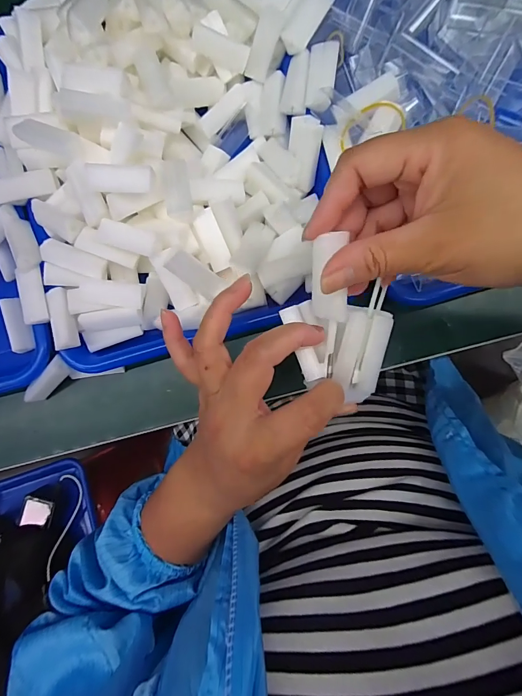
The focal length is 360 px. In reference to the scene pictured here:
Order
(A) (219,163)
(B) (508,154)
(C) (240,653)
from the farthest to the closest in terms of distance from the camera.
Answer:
(A) (219,163) → (C) (240,653) → (B) (508,154)

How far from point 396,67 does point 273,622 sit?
385mm

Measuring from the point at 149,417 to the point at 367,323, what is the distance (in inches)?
7.52

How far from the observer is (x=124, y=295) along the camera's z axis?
0.899ft

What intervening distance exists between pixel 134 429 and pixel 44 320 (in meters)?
0.113

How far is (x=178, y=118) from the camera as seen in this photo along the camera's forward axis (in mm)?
266

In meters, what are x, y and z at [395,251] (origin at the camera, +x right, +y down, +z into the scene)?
(0.060, -0.045, 0.165)

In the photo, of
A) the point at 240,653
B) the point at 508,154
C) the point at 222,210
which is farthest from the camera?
the point at 222,210

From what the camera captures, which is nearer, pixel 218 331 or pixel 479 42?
pixel 218 331

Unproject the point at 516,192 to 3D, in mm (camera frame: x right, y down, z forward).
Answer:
(99, -62, 145)

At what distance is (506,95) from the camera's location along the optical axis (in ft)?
0.941

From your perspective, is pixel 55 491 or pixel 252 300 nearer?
pixel 252 300

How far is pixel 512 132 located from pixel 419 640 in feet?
1.178

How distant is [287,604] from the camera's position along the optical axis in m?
0.214

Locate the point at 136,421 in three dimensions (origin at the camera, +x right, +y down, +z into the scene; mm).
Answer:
(-105, 59, 292)

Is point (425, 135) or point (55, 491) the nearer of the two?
point (425, 135)

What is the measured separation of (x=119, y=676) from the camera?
21.8cm

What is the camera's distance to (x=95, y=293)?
0.861 feet

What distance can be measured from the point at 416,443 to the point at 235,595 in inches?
7.70

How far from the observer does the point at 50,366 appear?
0.871ft

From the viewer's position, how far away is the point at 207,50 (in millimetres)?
262

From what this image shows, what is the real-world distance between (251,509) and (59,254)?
0.817 feet

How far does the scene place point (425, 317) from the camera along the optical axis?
30.4 cm
